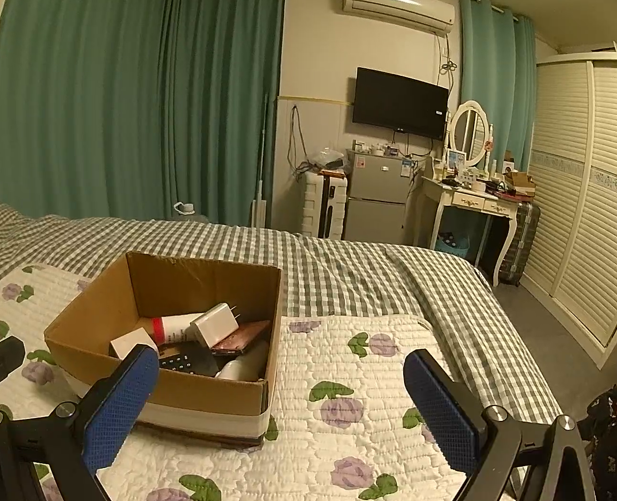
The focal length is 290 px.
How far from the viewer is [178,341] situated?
1.109 feet

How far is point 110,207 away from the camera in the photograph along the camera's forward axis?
1456 mm

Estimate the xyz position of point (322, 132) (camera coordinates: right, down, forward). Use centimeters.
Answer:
(11.6, -87.1, 206.7)

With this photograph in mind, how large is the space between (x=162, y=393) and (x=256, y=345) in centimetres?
14.4

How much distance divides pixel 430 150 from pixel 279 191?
4.055ft

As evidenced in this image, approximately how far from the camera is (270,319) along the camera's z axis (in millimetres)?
382

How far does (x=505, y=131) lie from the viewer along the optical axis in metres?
1.907

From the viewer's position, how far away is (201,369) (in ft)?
0.976

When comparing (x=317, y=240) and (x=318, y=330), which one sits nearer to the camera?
(x=318, y=330)

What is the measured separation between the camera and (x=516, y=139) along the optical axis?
1.942 metres

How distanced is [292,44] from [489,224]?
6.916ft

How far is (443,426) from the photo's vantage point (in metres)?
0.072

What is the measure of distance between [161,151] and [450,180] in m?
2.178

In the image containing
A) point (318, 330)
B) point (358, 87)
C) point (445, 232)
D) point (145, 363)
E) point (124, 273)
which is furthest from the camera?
point (445, 232)

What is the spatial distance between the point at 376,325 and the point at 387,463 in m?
0.218

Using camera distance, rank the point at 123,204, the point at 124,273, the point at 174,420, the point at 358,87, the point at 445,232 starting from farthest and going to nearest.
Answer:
1. the point at 445,232
2. the point at 358,87
3. the point at 123,204
4. the point at 124,273
5. the point at 174,420

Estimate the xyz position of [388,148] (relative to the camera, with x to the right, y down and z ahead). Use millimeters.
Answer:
(543, -680, 1833)

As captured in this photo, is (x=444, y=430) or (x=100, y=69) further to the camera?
(x=100, y=69)

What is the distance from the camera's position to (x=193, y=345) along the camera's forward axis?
13.37 inches

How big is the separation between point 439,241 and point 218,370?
1.962 metres

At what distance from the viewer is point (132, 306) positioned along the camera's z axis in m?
0.357

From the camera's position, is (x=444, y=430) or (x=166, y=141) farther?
(x=166, y=141)

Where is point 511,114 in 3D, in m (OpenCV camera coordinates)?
(1.722, -1.146, 1.842)
